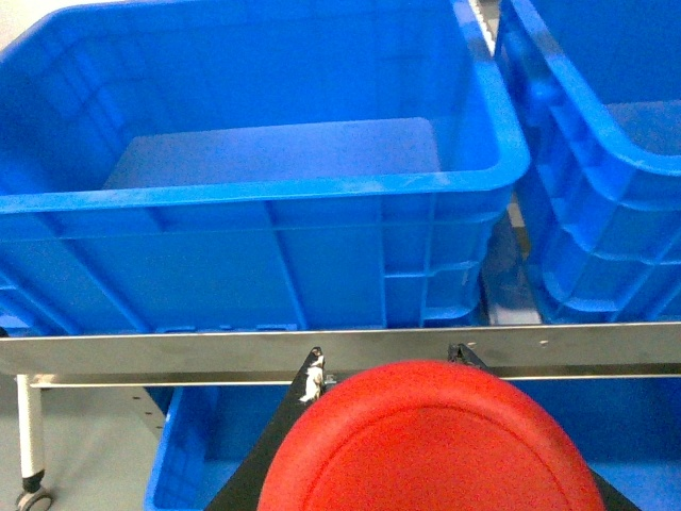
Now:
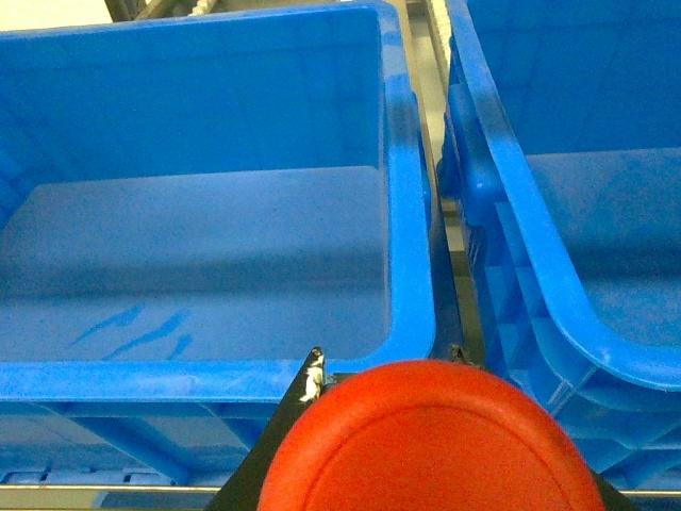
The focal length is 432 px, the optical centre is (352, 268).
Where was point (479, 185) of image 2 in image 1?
[539, 93]
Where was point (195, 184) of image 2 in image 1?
[272, 134]
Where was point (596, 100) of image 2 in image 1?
[614, 57]
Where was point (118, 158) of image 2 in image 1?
[207, 111]
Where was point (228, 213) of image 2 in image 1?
[304, 155]
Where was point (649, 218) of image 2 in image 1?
[658, 154]
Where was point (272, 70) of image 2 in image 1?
[350, 31]
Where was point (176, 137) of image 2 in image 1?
[259, 92]
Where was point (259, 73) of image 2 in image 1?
[338, 34]
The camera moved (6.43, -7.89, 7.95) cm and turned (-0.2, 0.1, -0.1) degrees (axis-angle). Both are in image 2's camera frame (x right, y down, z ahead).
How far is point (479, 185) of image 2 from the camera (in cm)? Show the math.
In image 1: (539, 93)
Lens distortion: small
Without the rotation = (539, 93) rotated by (0.2, -0.1, 0.1) degrees = (539, 92)
Disparity in y = 92 - 185 = -93 px
Pixels from centre = 92 - 268 = -176 px
Depth = (focal length * move down - pixels from centre * move ahead) / disparity = (432 * (-7.89) - (-176) * 7.95) / (-93) = (-3408.48 - (-1399.2)) / (-93) = -2009.28 / (-93) = 21.6 cm
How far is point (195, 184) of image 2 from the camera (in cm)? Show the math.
In image 1: (272, 134)
Lens distortion: small
Without the rotation = (272, 134) rotated by (0.2, -0.1, 0.1) degrees = (271, 132)
Disparity in x = 271 - 195 = 76 px
Pixels from centre = 271 - 352 = -81 px
Depth = (focal length * move right - pixels from centre * move ahead) / disparity = (432 * 6.43 - (-81) * 7.95) / 76 = (2777.76 - (-643.95)) / 76 = 3421.71 / 76 = 45.0 cm
